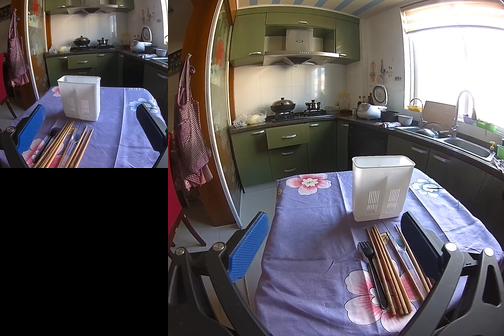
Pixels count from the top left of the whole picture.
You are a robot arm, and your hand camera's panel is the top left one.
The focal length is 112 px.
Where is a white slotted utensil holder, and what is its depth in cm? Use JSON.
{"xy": [80, 97], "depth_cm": 36.6}
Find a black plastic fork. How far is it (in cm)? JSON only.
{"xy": [47, 142], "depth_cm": 29.0}
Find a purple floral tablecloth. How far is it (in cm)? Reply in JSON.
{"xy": [117, 136], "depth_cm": 30.7}
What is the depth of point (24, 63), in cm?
126.3
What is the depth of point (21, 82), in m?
1.34
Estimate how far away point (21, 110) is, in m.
1.57
